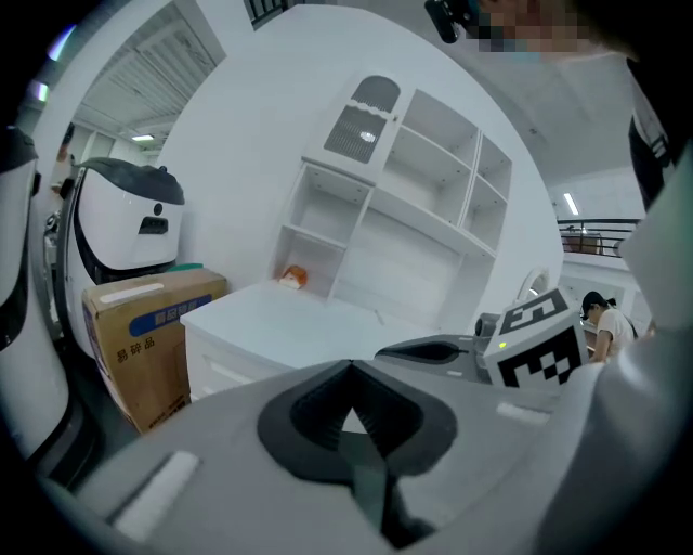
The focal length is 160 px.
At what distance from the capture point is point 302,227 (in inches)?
31.64

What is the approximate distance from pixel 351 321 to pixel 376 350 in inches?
6.86

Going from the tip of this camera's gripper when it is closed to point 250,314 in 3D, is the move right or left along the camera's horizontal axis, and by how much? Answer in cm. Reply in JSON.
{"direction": "left", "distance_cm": 25.0}

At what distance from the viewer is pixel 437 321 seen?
0.924 m

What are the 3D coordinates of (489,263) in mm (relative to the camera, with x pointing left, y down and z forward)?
(-723, -71, 681)

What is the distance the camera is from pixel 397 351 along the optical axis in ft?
0.616

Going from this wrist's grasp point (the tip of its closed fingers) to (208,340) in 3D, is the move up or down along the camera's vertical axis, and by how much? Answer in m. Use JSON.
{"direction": "down", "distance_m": 0.067}

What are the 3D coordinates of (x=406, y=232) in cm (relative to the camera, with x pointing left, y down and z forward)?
(-31.7, -24.6, 84.1)

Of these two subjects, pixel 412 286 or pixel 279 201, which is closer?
pixel 279 201

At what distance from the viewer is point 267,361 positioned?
0.259m

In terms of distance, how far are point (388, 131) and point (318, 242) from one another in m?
0.582

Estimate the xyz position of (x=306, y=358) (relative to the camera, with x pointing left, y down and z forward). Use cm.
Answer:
(8.3, 16.3, 30.7)

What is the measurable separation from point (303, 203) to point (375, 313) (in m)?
0.636

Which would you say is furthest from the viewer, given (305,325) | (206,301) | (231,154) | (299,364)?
(231,154)

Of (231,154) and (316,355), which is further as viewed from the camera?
(231,154)

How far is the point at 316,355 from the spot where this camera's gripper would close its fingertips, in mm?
257

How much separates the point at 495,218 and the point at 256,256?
1299mm

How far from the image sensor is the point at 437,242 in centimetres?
86.2

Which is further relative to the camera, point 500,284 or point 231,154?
point 500,284

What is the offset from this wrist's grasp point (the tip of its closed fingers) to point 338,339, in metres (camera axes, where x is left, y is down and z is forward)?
(0.034, 0.115, 0.317)

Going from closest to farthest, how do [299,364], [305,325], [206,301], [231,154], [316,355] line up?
[299,364] < [316,355] < [305,325] < [206,301] < [231,154]

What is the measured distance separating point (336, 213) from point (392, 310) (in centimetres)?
61.2

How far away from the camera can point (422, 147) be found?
1.943 ft

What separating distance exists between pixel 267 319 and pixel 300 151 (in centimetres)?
84.0

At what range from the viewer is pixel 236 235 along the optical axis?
76.2 cm

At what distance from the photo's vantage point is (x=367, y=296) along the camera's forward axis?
876 millimetres

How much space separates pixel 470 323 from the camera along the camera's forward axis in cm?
69.9
